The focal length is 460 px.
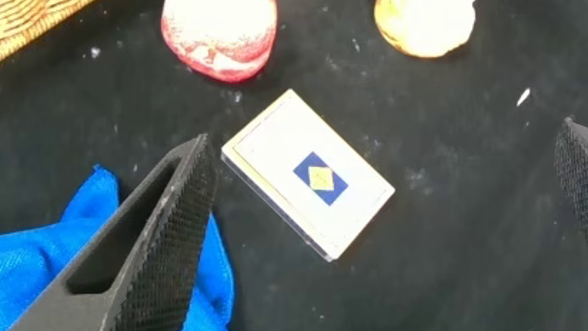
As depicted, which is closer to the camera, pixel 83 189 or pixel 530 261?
pixel 83 189

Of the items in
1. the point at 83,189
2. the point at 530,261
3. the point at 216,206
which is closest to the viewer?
the point at 83,189

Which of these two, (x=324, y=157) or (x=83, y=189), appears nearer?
(x=83, y=189)

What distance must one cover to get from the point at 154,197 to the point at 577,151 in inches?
3.75

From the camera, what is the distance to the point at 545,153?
0.350 m

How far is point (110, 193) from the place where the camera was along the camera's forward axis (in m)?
0.267

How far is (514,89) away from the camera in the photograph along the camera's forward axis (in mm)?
364

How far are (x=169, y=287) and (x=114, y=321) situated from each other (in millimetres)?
19

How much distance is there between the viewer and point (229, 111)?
31.0cm

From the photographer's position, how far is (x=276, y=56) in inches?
12.95

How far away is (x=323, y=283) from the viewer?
287 mm

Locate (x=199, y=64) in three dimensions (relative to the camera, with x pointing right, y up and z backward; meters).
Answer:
(-0.057, 0.062, -0.291)

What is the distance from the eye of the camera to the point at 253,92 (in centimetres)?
31.8

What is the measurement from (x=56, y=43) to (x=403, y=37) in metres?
0.232

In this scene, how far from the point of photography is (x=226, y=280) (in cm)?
26.8

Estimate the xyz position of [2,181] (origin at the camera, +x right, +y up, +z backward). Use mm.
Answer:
(-159, -9, -273)

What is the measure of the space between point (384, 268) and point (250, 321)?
90 millimetres

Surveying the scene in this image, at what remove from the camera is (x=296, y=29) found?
13.33 inches

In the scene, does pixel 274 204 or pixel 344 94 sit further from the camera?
pixel 344 94

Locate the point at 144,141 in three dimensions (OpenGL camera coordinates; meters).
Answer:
(-0.090, 0.014, -0.294)

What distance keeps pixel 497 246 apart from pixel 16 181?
30.7 cm

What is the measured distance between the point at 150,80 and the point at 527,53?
1.000ft

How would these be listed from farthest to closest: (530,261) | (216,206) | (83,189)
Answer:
1. (530,261)
2. (216,206)
3. (83,189)
